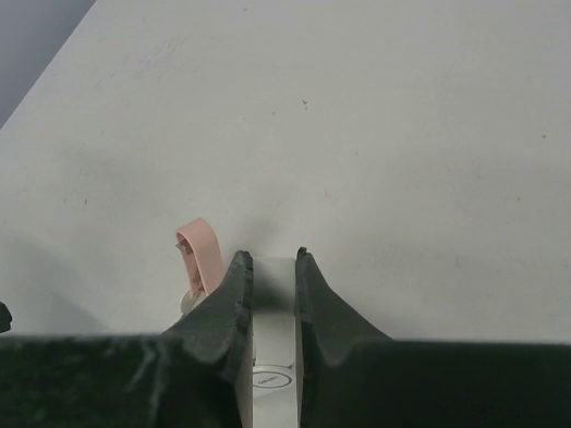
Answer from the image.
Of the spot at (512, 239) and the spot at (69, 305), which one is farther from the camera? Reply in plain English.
The spot at (69, 305) is the more distant one.
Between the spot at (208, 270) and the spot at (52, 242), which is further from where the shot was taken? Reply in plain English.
The spot at (52, 242) is the more distant one.
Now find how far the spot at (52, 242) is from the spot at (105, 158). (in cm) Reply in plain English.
~9.7cm
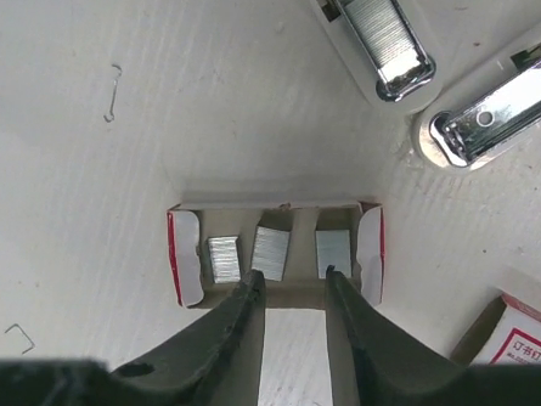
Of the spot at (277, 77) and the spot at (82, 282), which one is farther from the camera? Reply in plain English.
The spot at (82, 282) is the more distant one.
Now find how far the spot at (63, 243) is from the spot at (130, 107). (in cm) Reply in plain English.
~6.3cm
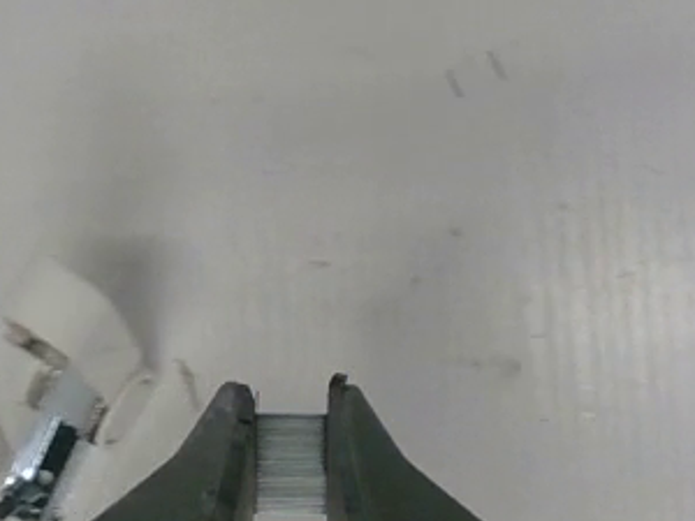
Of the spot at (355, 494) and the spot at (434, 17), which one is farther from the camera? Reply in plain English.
The spot at (434, 17) is the more distant one.
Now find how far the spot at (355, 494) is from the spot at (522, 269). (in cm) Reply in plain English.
~15.6cm
